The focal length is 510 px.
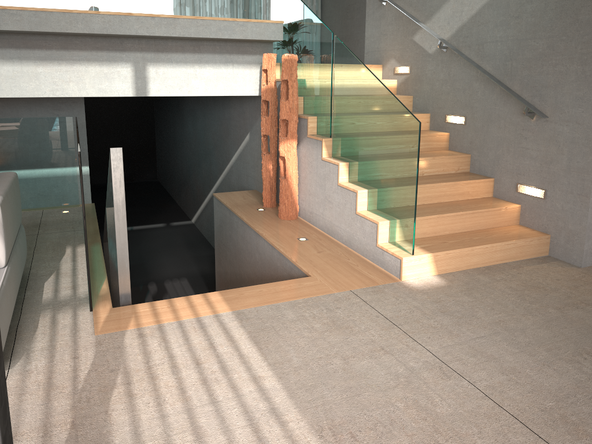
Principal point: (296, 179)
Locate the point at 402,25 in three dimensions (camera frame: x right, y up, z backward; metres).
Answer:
(1.19, 1.73, -5.75)

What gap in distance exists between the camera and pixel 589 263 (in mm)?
3900

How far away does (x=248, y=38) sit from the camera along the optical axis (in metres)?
5.15

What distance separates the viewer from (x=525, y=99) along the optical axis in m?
4.19

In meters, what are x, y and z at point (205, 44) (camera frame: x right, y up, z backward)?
(-0.94, 1.39, -5.28)

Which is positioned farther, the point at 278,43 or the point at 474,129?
the point at 278,43

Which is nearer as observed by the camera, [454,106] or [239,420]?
[239,420]

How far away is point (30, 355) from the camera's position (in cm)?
260

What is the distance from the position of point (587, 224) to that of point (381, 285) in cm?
166

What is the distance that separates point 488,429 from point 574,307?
1.50m

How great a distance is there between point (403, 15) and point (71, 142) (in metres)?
3.87

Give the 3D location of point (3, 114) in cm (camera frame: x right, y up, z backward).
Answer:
(-351, 77, -613)

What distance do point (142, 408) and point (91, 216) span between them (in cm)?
337

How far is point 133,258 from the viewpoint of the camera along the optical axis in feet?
27.2

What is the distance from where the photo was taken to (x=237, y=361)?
8.41ft

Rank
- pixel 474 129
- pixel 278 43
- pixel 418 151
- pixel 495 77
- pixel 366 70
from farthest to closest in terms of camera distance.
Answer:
pixel 278 43
pixel 474 129
pixel 495 77
pixel 366 70
pixel 418 151

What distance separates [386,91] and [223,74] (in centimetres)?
223

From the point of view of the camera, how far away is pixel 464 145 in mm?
4957

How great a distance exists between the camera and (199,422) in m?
2.11

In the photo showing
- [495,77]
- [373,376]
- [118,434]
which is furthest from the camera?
[495,77]

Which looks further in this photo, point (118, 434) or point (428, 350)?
point (428, 350)

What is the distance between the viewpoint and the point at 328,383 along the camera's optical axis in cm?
239

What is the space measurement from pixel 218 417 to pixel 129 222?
8699 mm
